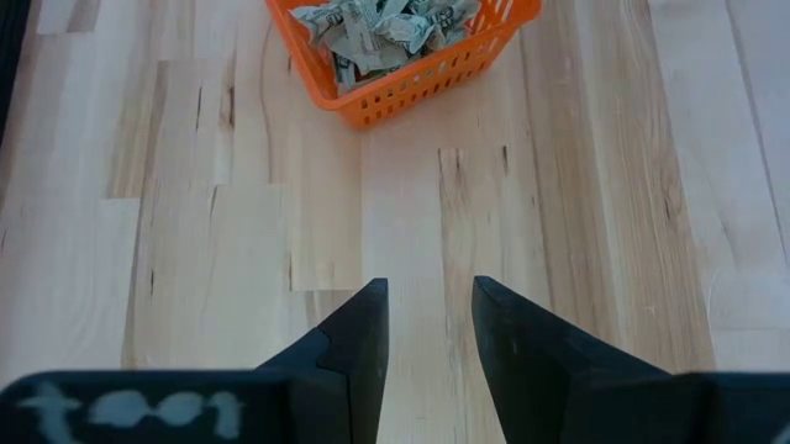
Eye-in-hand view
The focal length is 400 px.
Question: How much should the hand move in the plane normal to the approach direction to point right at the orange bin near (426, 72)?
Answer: 0.3 centimeters to the right / 5.9 centimeters up

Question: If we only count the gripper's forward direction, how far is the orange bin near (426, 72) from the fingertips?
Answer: 10.7 centimeters

